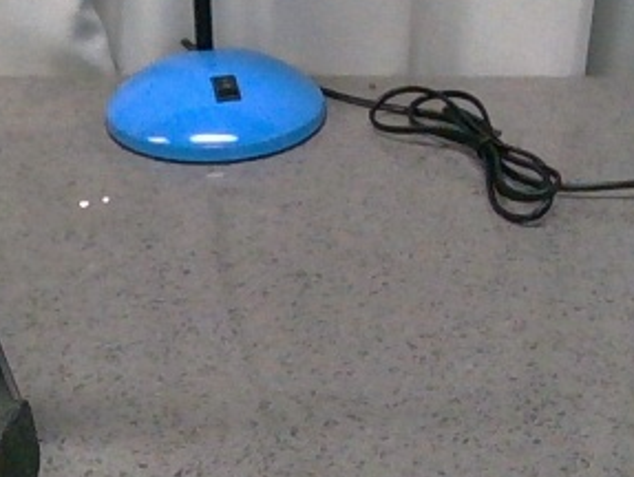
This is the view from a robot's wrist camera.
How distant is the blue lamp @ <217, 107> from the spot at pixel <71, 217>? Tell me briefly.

Best guess: 116 mm.

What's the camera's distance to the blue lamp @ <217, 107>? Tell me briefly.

Roughly 533 mm.

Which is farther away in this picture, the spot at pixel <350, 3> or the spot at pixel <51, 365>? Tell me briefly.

The spot at pixel <350, 3> is further.

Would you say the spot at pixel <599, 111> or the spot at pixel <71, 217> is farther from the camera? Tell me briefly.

The spot at pixel <599, 111> is further away.

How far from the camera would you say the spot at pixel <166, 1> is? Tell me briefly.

That's 619 mm.

